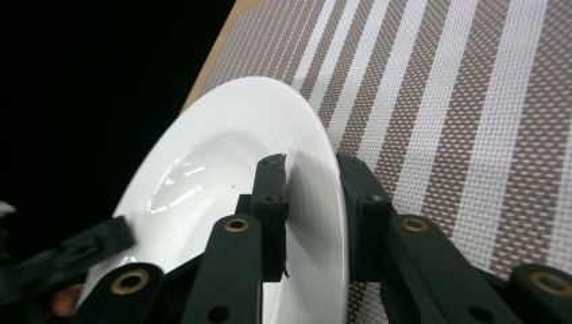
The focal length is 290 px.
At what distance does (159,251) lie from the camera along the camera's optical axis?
19.2 centimetres

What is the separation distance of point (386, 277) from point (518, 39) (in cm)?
9.6

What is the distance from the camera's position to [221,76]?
28.3cm

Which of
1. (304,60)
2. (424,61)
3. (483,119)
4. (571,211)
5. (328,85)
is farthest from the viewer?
(304,60)

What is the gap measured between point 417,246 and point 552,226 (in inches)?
1.75

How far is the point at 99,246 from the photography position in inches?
7.35

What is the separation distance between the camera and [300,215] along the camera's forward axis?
88 millimetres

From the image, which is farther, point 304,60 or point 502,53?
point 304,60

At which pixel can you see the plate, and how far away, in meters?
[223, 147], 0.174 meters

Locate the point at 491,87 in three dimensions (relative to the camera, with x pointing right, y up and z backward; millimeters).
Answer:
(72, 26, -101)

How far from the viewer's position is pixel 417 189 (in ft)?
0.345

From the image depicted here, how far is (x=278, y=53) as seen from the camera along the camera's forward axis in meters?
0.221

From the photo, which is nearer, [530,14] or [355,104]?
[530,14]

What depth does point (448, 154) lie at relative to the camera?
0.336 ft

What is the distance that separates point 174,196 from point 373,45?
156 millimetres

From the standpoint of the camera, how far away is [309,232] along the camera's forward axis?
82 millimetres

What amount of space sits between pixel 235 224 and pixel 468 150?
0.081 m

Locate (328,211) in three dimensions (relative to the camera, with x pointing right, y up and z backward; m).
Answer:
(0.012, -0.013, -0.079)
